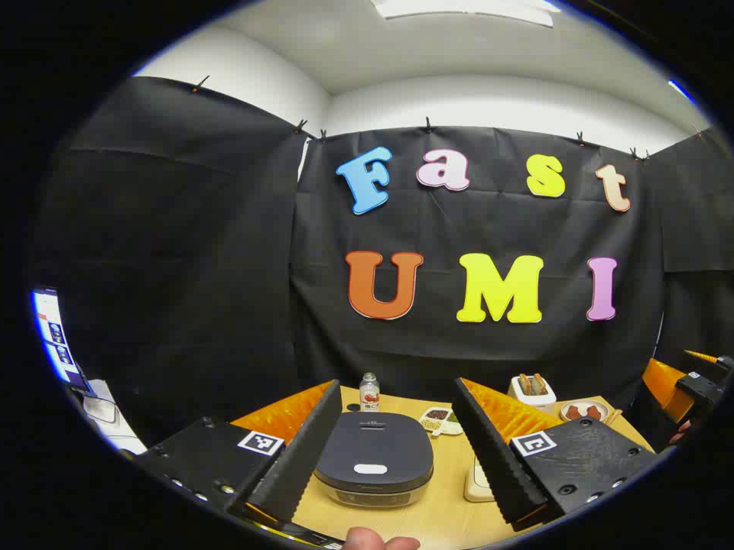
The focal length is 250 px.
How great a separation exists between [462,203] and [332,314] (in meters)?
0.769

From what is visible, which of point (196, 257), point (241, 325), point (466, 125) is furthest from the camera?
point (466, 125)

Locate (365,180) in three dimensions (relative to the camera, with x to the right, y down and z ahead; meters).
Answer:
(-0.022, -0.496, 1.058)

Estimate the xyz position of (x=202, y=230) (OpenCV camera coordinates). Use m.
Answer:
(-0.611, -0.182, 0.735)

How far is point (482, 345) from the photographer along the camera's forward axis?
841 mm

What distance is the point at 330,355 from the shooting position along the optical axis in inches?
41.27

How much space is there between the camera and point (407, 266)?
954mm

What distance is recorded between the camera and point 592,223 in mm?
744

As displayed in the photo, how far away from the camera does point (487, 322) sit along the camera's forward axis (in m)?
0.854

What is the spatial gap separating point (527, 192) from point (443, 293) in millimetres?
666

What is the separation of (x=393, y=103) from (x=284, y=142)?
833 millimetres

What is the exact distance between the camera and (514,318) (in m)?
0.823

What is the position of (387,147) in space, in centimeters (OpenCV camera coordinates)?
(7.5, -71.6, 105.7)

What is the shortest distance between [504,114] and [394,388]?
1770 millimetres

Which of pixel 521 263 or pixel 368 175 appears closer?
pixel 521 263

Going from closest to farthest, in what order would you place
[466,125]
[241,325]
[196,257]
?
[196,257] → [241,325] → [466,125]

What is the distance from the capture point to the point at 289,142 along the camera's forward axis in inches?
40.57

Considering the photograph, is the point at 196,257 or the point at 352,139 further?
the point at 352,139

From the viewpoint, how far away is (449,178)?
0.936 meters

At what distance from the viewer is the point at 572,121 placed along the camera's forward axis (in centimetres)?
83.4

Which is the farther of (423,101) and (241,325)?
(423,101)

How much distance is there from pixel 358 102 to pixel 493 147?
108.2cm

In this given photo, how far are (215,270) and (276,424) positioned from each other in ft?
2.929
